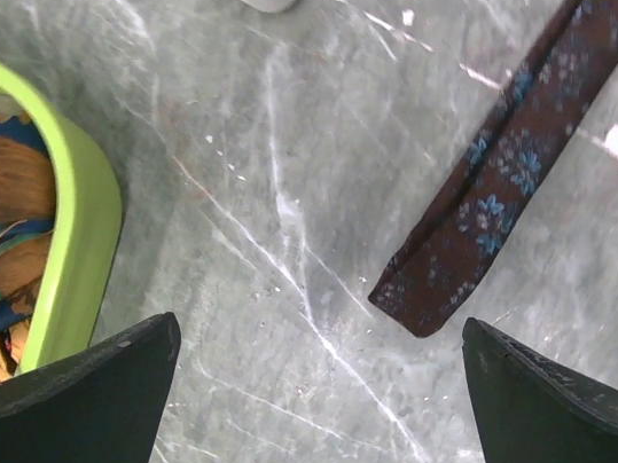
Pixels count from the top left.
Depth-wise, along the approach, the dark brown speckled fabric necktie at (436, 269) lies in front of the fingers by 0.08m.
Laterally, the dark brown speckled fabric necktie at (436, 269) lies away from the gripper tips by 0.05m to the right.
